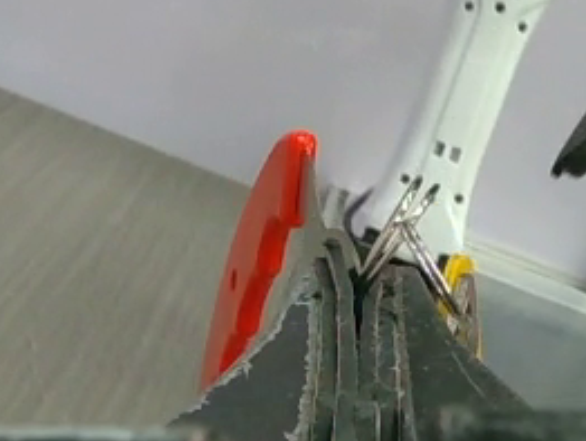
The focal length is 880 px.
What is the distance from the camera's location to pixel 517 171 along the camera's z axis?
83.1 cm

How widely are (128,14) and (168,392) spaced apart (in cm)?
38.3

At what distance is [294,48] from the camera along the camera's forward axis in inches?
31.56

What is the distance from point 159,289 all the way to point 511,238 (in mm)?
372

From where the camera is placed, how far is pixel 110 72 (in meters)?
0.84

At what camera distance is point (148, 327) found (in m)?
0.63

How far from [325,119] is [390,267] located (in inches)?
27.69

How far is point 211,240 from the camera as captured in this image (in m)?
0.75

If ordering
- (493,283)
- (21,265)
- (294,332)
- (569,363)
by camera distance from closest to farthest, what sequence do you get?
(294,332), (21,265), (569,363), (493,283)

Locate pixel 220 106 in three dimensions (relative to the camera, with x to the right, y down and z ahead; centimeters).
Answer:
(-6.8, -10.9, 84.1)

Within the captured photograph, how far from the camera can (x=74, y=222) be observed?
710 mm

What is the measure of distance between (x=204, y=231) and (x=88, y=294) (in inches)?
5.57

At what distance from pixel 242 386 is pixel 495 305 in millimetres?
742

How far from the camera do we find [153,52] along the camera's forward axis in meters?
0.83

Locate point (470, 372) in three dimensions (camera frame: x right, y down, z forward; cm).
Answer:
(1.9, 1.6, 9.2)

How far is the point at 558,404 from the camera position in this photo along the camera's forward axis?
70.9cm

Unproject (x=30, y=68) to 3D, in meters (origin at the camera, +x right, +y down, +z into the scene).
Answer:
(-0.249, -0.146, 0.859)

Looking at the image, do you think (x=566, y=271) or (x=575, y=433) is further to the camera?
(x=566, y=271)

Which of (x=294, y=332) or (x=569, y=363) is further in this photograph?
(x=569, y=363)

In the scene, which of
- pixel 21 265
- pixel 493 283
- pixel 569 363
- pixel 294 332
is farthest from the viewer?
pixel 493 283

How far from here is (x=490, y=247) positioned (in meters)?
0.87
